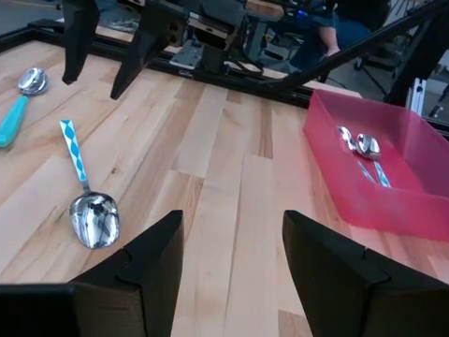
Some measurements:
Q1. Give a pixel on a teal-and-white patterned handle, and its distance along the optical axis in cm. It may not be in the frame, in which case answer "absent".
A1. 76,153, 34.1 cm

